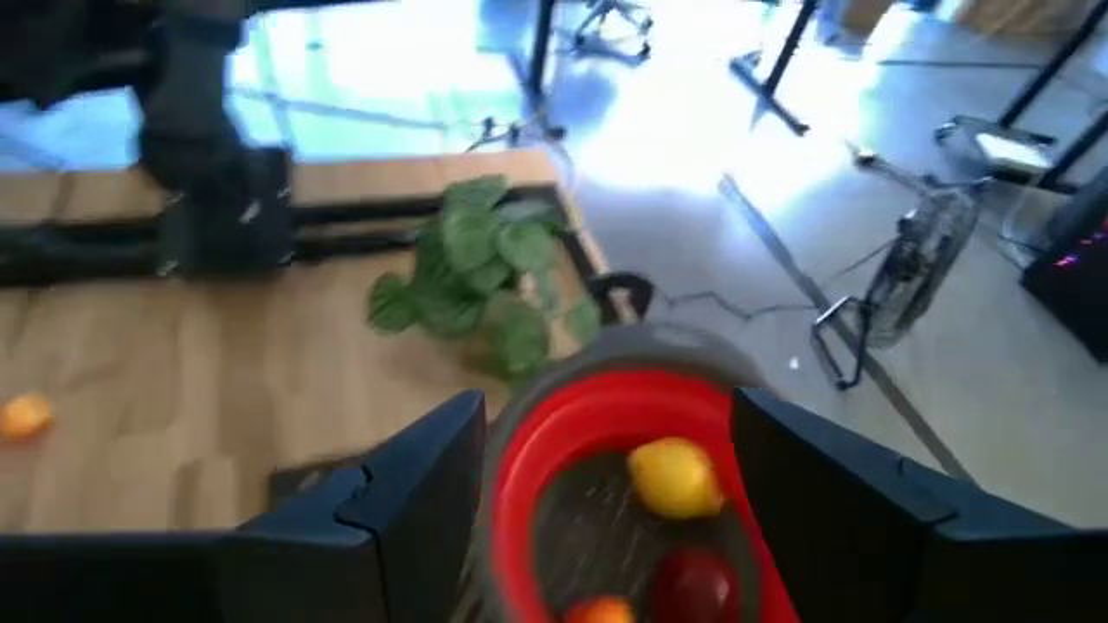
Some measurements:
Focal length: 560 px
### Which has the lower depth value, the small orange fruit at (25,416) or the yellow lemon at (670,464)?
1) the yellow lemon
2) the small orange fruit
1

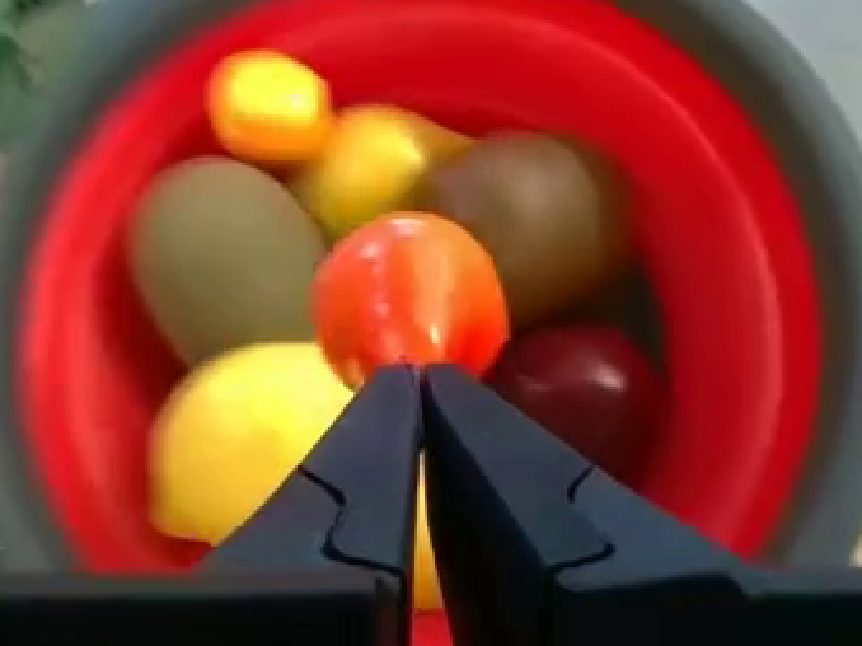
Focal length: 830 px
### Which has the lower depth value, the small orange-red round fruit at (268,90) or the yellow lemon at (245,418)?
1) the yellow lemon
2) the small orange-red round fruit
1

